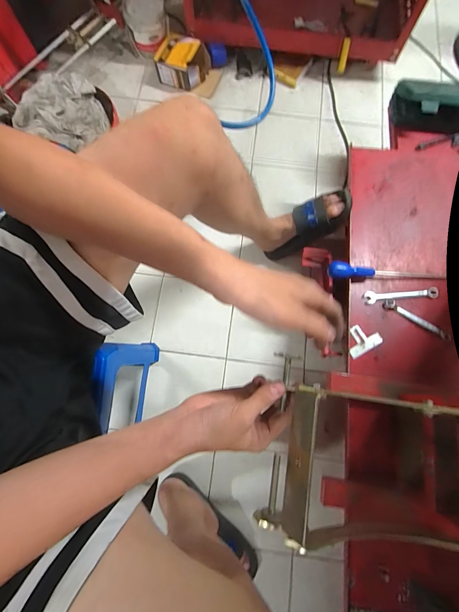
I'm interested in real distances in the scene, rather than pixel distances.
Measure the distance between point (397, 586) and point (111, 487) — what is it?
0.50m

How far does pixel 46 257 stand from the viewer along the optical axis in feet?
1.04

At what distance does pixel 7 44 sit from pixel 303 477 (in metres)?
1.26

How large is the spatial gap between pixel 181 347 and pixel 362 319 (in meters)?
0.43

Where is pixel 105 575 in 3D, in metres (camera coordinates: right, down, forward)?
(-0.108, 0.235, 0.251)

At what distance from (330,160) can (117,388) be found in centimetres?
87.2

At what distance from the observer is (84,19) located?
869 millimetres

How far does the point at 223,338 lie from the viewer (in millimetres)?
745

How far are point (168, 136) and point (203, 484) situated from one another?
2.234 feet

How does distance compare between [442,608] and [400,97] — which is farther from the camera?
[400,97]

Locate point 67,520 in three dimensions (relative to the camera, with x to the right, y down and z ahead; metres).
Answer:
(-0.150, 0.199, 0.267)

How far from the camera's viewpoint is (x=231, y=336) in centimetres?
75.4

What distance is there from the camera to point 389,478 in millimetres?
474

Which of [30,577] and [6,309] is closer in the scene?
[30,577]

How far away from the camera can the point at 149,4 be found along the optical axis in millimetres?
873

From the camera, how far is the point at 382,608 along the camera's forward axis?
0.45 metres

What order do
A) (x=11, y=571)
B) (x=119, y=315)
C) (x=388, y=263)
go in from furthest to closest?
1. (x=388, y=263)
2. (x=119, y=315)
3. (x=11, y=571)

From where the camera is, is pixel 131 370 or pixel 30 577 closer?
pixel 30 577

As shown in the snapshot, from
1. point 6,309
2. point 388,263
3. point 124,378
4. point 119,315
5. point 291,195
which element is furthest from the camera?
point 291,195

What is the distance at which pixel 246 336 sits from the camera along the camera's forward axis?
752mm

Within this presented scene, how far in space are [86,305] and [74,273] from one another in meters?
0.05

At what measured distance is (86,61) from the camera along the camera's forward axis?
0.95m

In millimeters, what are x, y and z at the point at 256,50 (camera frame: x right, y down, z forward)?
(85, -810, 914)
